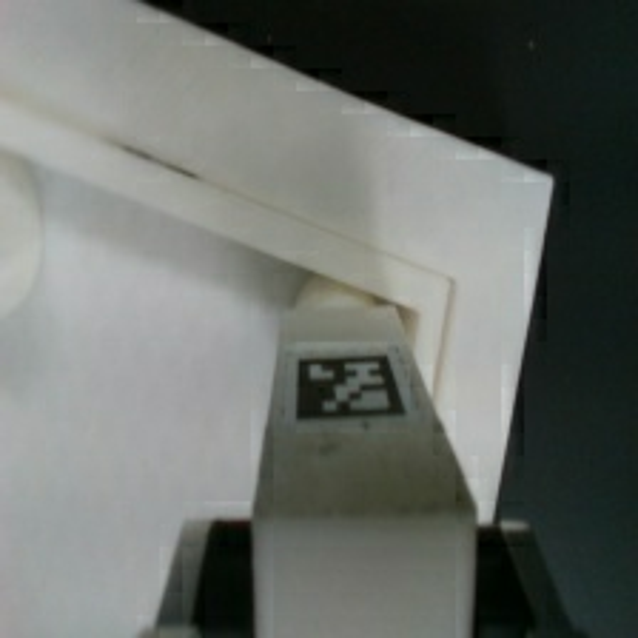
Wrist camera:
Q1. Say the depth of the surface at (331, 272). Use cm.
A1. 12.2 centimetres, roughly.

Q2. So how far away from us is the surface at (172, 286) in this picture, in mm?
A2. Its depth is about 151 millimetres.

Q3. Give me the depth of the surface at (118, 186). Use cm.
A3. About 12.1 centimetres from the camera.

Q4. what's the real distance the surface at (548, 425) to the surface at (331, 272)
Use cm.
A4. Straight line: 8.6 centimetres.

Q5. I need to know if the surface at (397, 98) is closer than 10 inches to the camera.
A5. Yes

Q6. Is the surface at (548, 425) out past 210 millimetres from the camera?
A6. No

